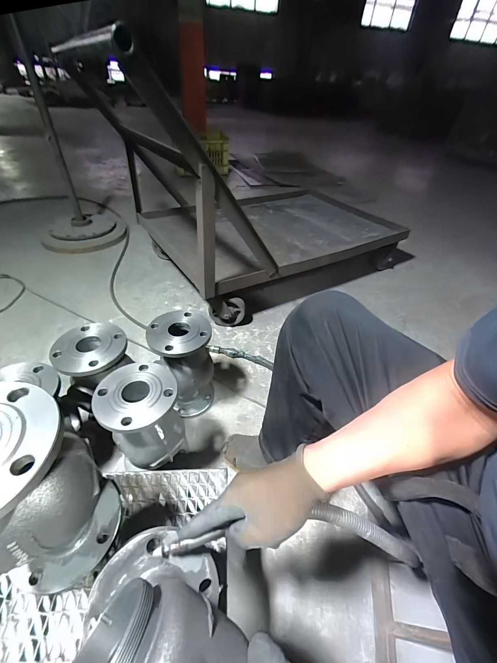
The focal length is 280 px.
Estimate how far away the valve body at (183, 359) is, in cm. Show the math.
Opposite edges: (163, 314), (207, 411)
Actual size ≈ 29.0 cm
Size in pixels = sqrt((207 - 163)^2 + (411 - 314)^2) = 107 px
Distance from the camera = focal length * actual size / size in pixels = 280 * 29.0 / 107 = 75.9 cm
